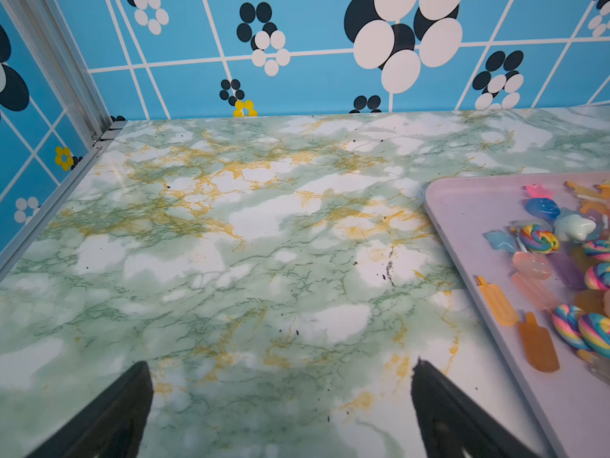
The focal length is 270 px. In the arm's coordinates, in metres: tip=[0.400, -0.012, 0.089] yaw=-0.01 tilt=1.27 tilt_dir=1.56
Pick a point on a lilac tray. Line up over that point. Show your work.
Lilac tray: pixel (589, 418)
Where the gripper would land: (280, 429)
Gap right in the image ~ 0.172 m
Gap up in the image ~ 0.002 m
Image right, in the arm's axes = (cos(yaw), sin(yaw)) = (cos(-0.01), sin(-0.01)) = (1.000, -0.010)
Image up, in the arm's axes = (-sin(yaw), cos(yaw)) = (0.010, 1.000)
Move = gap right * image right + gap up * image up = 0.172 * (1.000, -0.010) + 0.002 * (0.010, 1.000) = (0.172, 0.000) m
Target = tip + move = (0.400, -0.012) + (0.172, 0.000) = (0.572, -0.012) m
Length of the move = sqrt(0.172**2 + 0.000**2) = 0.172 m
Lined up already (within 0.02 m)? 0.172 >= 0.02, so no
